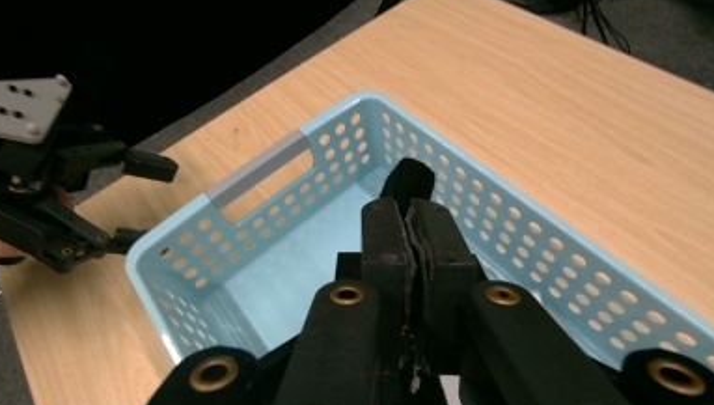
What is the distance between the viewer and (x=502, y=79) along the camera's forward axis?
41.5 centimetres

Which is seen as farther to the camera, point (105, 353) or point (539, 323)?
point (105, 353)

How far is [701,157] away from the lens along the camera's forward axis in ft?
1.090

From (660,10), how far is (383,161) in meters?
1.596

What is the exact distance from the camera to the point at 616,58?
0.409m

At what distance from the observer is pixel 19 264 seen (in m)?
0.367

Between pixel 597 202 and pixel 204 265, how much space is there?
0.312m

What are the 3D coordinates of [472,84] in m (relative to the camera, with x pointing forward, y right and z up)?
(0.416, 0.120, 0.121)

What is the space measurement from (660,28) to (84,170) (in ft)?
5.570

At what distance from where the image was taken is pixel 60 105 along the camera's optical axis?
25.6cm

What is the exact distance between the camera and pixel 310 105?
1.420 feet

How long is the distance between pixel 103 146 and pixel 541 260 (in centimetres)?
34.0

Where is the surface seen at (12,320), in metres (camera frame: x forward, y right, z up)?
(0.338, -0.284, -0.097)

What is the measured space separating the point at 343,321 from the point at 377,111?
264 mm

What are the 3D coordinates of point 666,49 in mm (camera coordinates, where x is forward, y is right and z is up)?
(1279, 1001, 495)

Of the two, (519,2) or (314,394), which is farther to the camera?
(519,2)

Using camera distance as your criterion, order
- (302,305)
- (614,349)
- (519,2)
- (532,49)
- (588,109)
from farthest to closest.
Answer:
(519,2)
(532,49)
(588,109)
(302,305)
(614,349)

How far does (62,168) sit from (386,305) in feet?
1.031

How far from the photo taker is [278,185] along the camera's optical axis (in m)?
0.378

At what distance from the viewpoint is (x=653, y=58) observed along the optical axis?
126.5 centimetres

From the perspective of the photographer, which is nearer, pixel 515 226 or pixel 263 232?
pixel 515 226

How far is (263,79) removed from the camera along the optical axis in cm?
139.6

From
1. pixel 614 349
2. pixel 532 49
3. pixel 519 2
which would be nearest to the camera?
pixel 614 349
